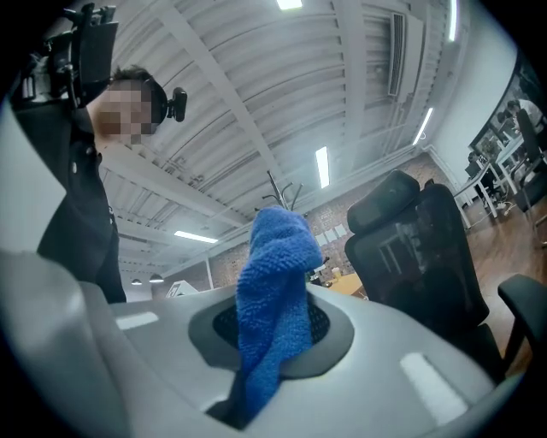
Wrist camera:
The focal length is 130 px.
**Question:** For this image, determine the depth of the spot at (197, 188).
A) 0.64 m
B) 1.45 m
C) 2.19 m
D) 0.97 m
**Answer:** C) 2.19 m

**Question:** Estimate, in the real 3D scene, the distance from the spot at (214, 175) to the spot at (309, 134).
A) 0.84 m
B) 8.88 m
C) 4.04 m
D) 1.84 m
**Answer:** D) 1.84 m

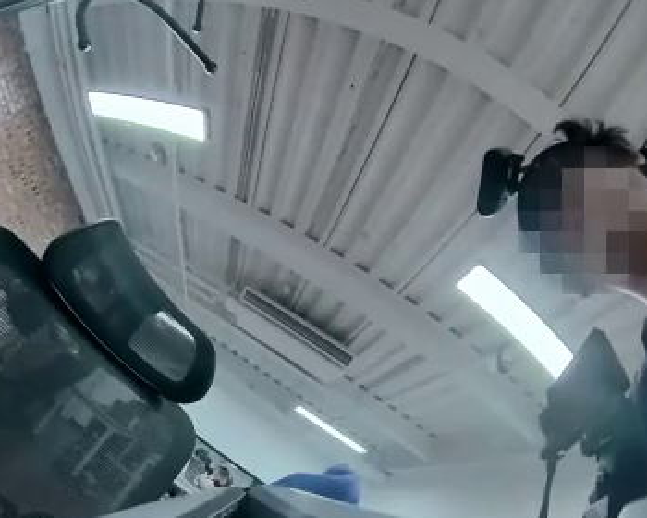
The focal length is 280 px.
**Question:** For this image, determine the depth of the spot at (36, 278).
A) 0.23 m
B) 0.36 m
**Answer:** A) 0.23 m

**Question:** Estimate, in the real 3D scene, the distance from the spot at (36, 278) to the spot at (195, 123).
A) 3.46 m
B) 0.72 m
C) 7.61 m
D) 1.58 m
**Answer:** D) 1.58 m

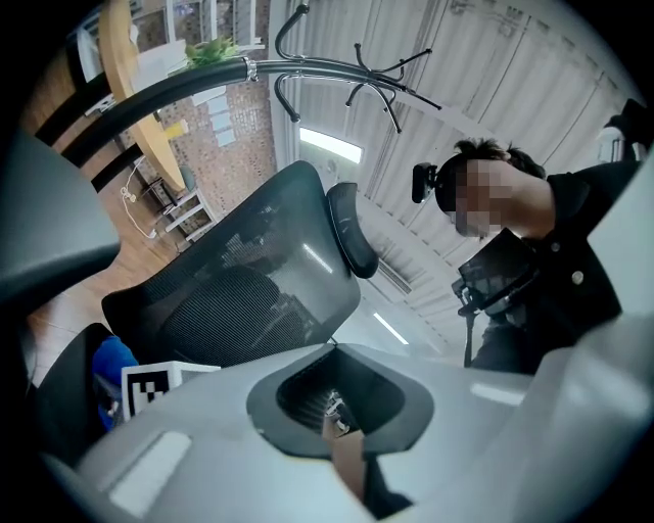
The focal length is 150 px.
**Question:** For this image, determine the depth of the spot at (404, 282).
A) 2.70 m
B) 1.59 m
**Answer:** A) 2.70 m

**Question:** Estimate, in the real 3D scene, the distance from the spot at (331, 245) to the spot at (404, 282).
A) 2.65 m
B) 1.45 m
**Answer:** A) 2.65 m

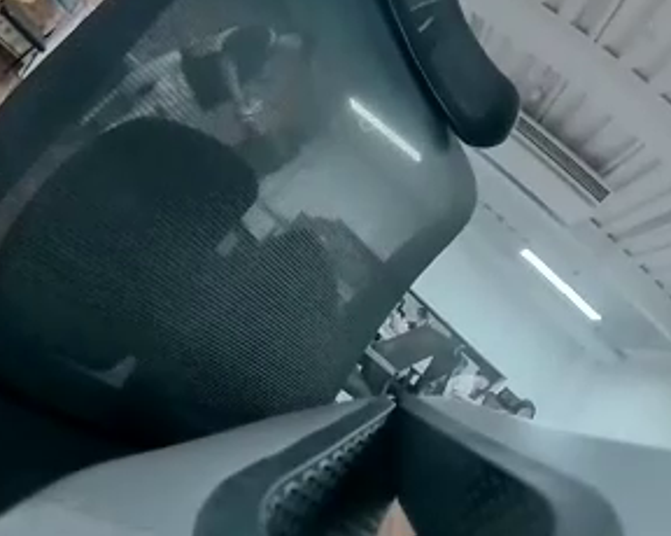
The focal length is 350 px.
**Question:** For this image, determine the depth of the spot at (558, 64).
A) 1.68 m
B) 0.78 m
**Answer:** A) 1.68 m

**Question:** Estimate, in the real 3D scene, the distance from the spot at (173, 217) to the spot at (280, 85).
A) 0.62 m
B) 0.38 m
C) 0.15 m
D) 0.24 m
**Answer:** C) 0.15 m

